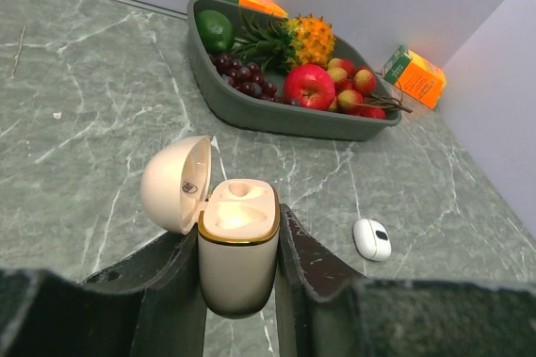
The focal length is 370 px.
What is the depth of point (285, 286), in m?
0.081
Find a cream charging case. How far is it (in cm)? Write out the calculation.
Position in the image: (237, 219)
Opposite edges: (172, 143), (270, 292)
Size in pixels = √((270 - 172)² + (292 - 143)²) = 178 px
Physical size ≈ 5.2 cm
Distance from the camera = focal length · physical size / size in pixels = 370 · 5.2 / 178 = 10.8 cm
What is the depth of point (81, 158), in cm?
36.5
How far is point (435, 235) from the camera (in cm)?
54.1
